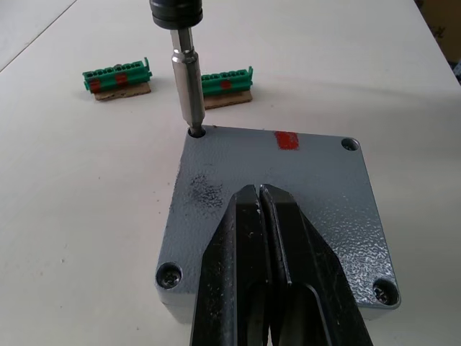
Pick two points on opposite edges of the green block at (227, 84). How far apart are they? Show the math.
Real span ≈ 1.6 cm
Edges: (226, 72), (229, 92)
Span in the image = √((229 − 226)² + (92 − 72)²) = 20 px
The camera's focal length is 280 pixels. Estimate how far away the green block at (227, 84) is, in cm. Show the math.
Distance = focal length × real span ÷ span in the image = 280 × 1.6 ÷ 20 = 22.4 cm
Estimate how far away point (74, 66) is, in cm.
23.9
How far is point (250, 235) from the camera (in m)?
0.072
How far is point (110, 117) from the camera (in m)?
0.206
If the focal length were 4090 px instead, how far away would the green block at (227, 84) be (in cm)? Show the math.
Distance = focal length × real span ÷ span in the image = 4090 × 1.6 ÷ 20 = 327.2 cm
